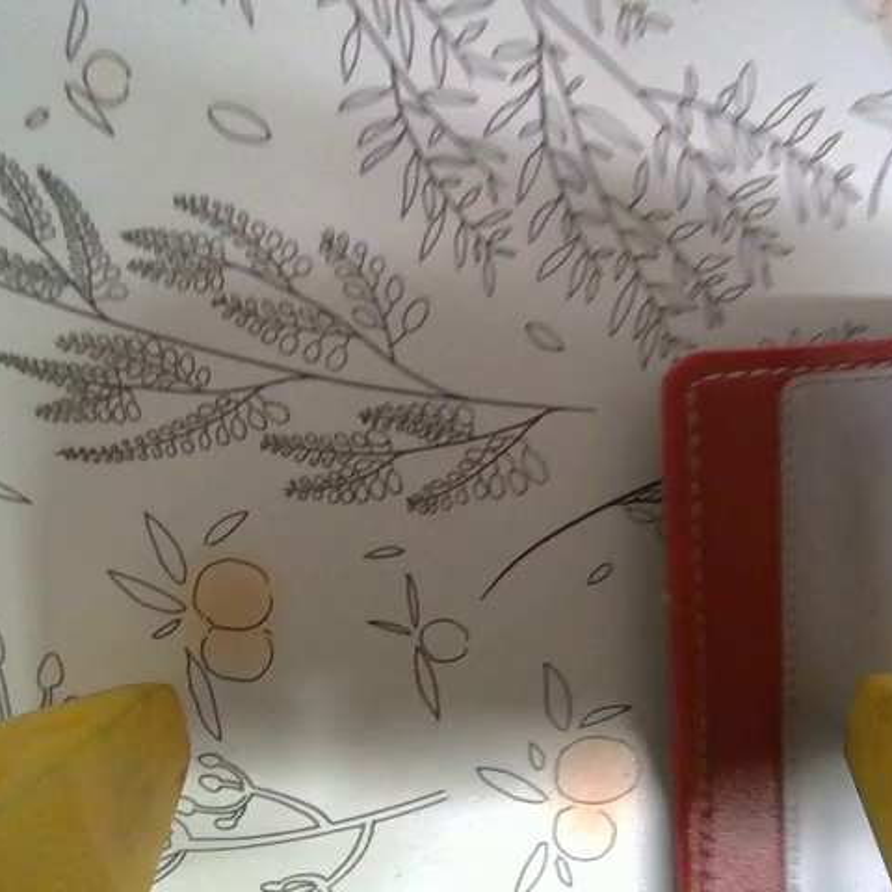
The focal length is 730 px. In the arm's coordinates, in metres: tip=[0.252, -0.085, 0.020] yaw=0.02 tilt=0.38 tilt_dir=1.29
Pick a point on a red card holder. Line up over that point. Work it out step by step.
Red card holder: at (723, 398)
Where the gripper would land: (509, 682)
Offset right in the image ≈ 0.029 m
Offset up in the image ≈ 0.040 m
Image right, in the arm's axes = (cos(yaw), sin(yaw)) = (cos(0.02), sin(0.02)) = (1.000, 0.020)
Image up, in the arm's axes = (-sin(yaw), cos(yaw)) = (-0.020, 1.000)
Move = offset right * image right + offset up * image up = 0.029 * (1.000, 0.020) + 0.040 * (-0.020, 1.000) = (0.028, 0.041) m
New position = tip + move = (0.252, -0.085) + (0.028, 0.041) = (0.280, -0.044) m
Length of the move = sqrt(0.028^2 + 0.041^2) = 0.050 m
Already lined up (within 0.02 m)? 0.050 >= 0.02, so no
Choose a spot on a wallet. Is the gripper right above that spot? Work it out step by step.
Wallet: at (879, 500)
Where the gripper would land: (509, 682)
Offset right in the image ≈ 0.053 m
Offset up in the image ≈ 0.026 m
Image right, in the arm's axes = (cos(yaw), sin(yaw)) = (cos(0.02), sin(0.02)) = (1.000, 0.020)
Image up, in the arm's axes = (-sin(yaw), cos(yaw)) = (-0.020, 1.000)
Move = offset right * image right + offset up * image up = 0.053 * (1.000, 0.020) + 0.026 * (-0.020, 1.000) = (0.052, 0.027) m
New position = tip + move = (0.252, -0.085) + (0.052, 0.027) = (0.304, -0.058) m
Length of the move = sqrt(0.052^2 + 0.027^2) = 0.059 m
Lined up (within 0.02 m)? 0.059 >= 0.02, so no
